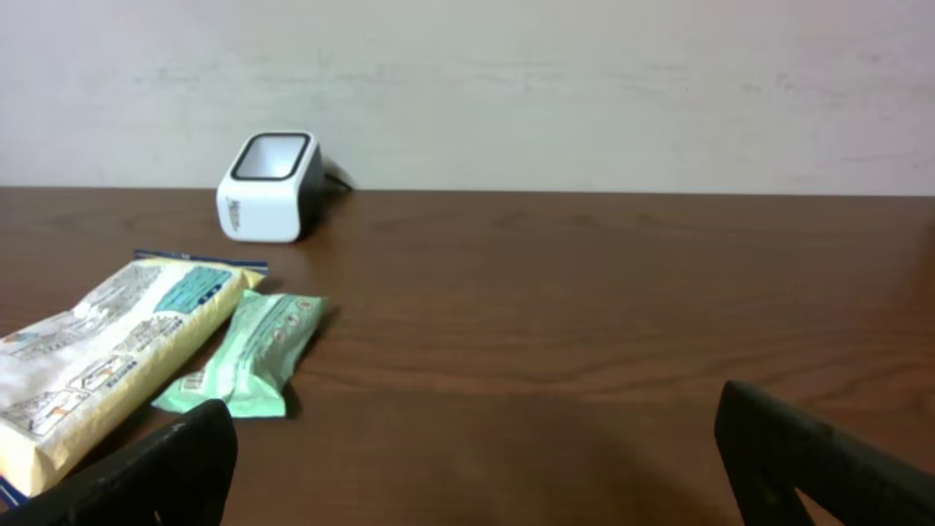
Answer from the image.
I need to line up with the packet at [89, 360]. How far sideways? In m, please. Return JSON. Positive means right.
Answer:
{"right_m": -0.233}
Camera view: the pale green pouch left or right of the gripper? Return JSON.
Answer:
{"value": "left"}
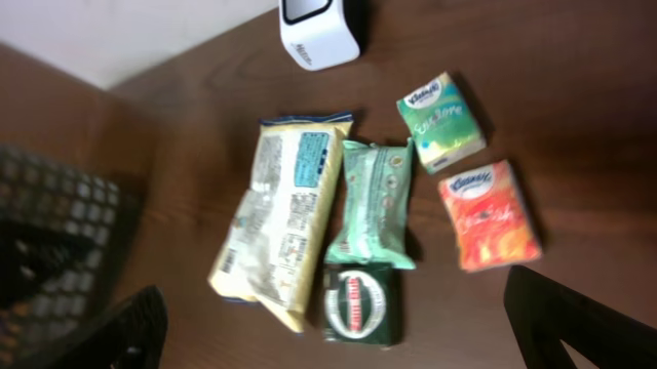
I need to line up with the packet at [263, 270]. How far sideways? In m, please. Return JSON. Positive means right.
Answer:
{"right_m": -0.062}
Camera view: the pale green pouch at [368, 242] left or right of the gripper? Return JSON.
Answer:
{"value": "right"}
